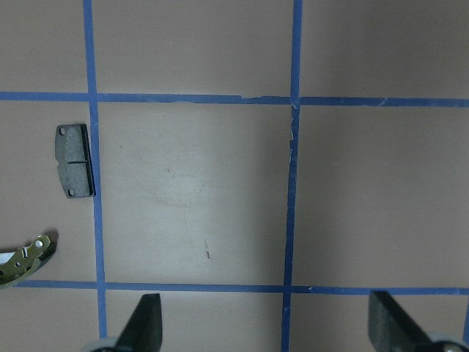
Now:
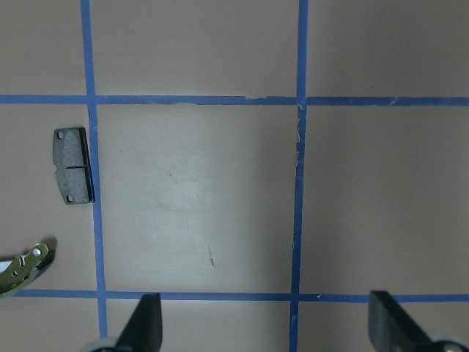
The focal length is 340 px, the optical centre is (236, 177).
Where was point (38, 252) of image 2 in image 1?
[40, 244]
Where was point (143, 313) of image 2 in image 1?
on the gripper
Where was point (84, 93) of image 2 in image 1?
[86, 91]
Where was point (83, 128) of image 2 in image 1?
[84, 125]
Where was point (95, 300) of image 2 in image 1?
[95, 290]
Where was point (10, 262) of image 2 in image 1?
[13, 253]
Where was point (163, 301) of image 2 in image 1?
[161, 294]
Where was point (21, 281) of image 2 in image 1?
[24, 272]
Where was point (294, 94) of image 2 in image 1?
[288, 94]
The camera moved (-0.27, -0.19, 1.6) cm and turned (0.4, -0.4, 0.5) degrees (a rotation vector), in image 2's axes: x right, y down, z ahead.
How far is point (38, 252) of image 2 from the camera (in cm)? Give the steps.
Match in image 1: (40, 244)
Lens distortion: small
Without the rotation = (40, 244) rotated by (-0.4, 0.4, -0.5) degrees = (43, 248)
Disparity in x = 43 - 38 = 5 px, too small to triangulate
Estimated depth ≈ 39.9 cm
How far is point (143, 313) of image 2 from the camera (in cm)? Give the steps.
Match in image 1: it moves with the camera, so can't triangulate
Estimated depth ≈ 12.6 cm
